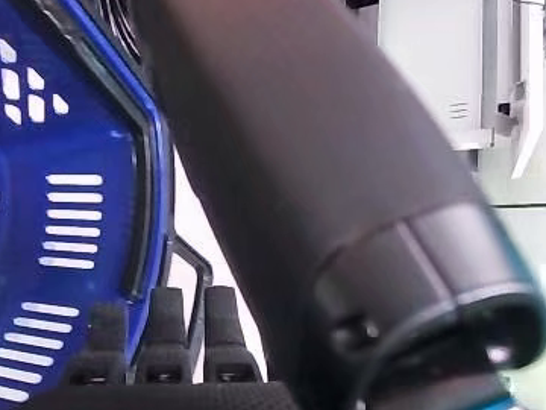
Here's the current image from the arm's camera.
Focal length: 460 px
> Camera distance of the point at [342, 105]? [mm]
65
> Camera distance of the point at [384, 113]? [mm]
65
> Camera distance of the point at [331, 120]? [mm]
64
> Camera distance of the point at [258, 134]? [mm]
65
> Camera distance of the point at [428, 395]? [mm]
59
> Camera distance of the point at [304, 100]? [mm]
66
